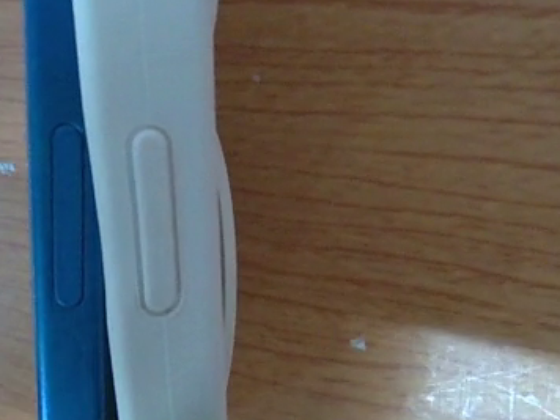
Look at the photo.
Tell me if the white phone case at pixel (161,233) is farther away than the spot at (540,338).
No

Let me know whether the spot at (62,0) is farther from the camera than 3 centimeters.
Yes

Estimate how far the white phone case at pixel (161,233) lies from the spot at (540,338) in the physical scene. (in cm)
Just about 7.4 centimeters.

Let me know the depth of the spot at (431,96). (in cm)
Roughly 10.3 centimeters.

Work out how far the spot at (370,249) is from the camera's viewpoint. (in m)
0.114 meters from the camera.

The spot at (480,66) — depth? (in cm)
It's about 9.9 centimeters away.

